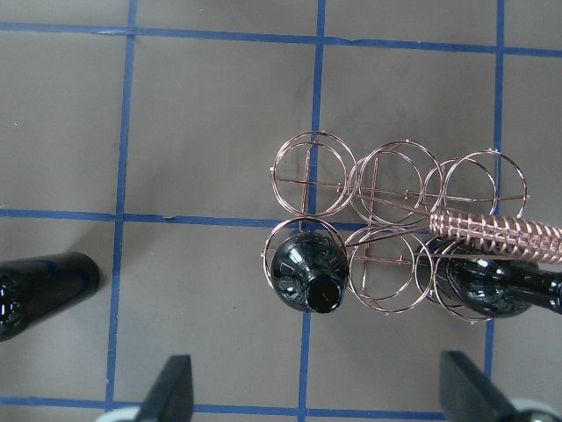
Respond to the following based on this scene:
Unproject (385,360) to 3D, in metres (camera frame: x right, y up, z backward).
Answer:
(0.129, -0.196, -0.524)

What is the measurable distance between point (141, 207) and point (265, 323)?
0.713ft

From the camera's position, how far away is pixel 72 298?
1.474 ft

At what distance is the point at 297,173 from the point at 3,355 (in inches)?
17.40

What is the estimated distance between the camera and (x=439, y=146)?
529 millimetres

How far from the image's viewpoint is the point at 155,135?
0.52 m

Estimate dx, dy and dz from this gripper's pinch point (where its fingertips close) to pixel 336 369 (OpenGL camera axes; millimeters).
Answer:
(54, -148, -363)

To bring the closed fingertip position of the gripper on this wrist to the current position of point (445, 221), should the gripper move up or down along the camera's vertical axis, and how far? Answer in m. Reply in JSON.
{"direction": "up", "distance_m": 0.053}

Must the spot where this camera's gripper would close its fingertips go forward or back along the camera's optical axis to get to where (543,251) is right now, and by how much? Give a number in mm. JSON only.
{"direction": "forward", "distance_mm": 48}

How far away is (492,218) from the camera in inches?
8.10

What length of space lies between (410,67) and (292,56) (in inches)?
6.05

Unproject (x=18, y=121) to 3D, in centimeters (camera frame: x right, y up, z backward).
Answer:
(-34.3, 11.1, -51.6)

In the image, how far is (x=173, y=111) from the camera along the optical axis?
1.707 feet

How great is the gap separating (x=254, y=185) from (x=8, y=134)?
12.61 inches

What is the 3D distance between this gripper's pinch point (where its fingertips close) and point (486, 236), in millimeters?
111

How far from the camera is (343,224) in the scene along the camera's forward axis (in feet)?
1.72

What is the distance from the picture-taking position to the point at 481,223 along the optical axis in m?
0.20

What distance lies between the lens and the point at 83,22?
51.8 cm

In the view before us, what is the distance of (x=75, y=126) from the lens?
517mm

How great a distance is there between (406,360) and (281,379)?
163 millimetres

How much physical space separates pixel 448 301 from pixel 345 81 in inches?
12.24

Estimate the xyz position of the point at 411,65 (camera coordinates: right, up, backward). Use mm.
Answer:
(163, 186, -528)
